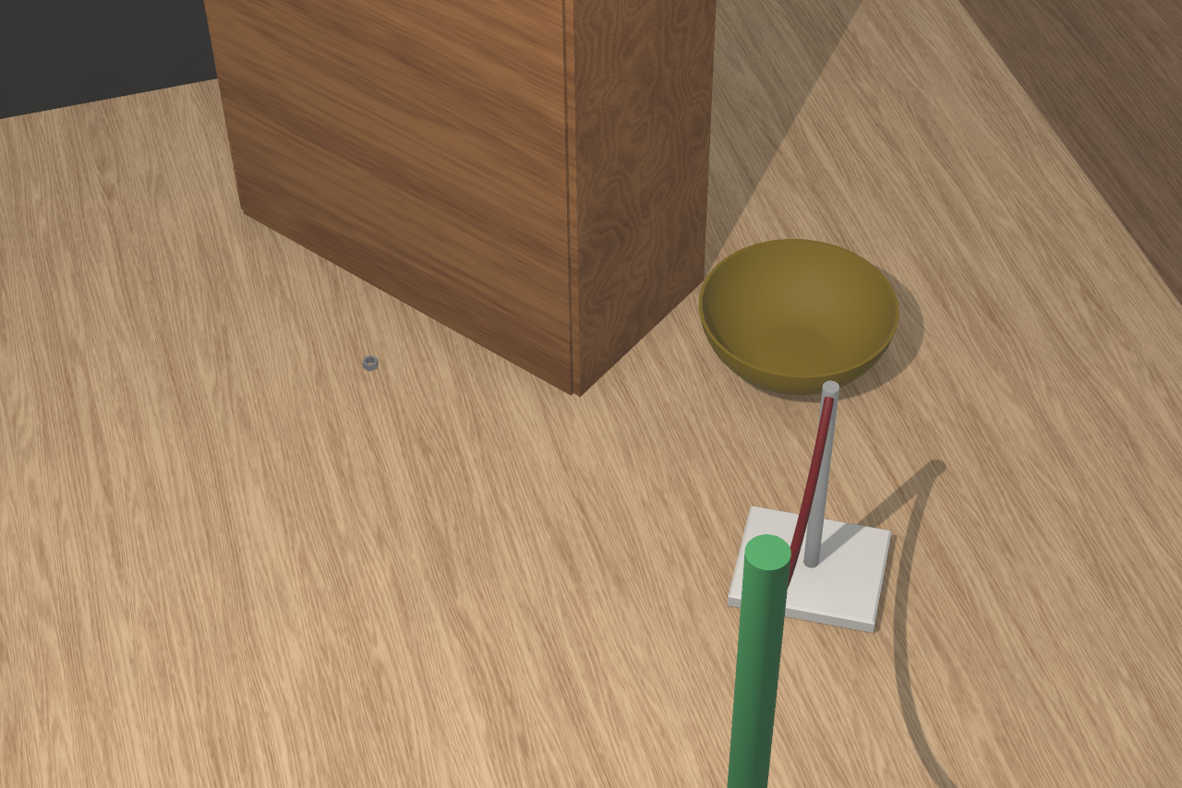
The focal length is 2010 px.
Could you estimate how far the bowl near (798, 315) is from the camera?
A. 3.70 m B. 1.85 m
B
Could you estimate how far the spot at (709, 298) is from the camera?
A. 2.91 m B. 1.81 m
B
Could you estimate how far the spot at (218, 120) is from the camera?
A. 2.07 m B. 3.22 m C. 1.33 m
A
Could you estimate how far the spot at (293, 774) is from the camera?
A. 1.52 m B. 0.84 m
A
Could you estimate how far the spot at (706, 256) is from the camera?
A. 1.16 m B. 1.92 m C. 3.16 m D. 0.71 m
B
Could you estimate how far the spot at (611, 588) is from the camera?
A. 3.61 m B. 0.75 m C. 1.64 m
C
